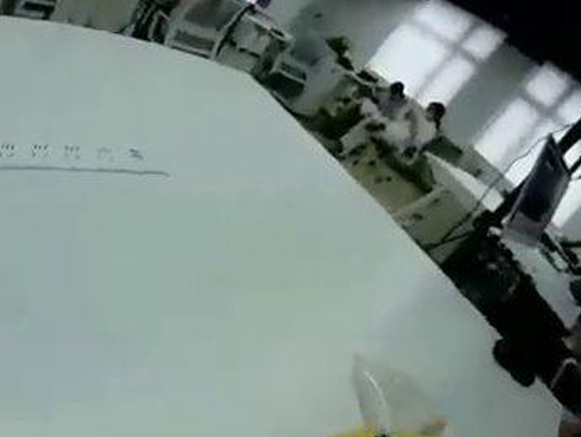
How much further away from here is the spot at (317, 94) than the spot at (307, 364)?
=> 3.76 meters
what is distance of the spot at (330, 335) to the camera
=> 0.33 meters
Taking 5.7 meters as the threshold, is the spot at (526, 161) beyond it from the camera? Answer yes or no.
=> No
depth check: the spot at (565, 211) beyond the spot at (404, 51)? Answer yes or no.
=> No
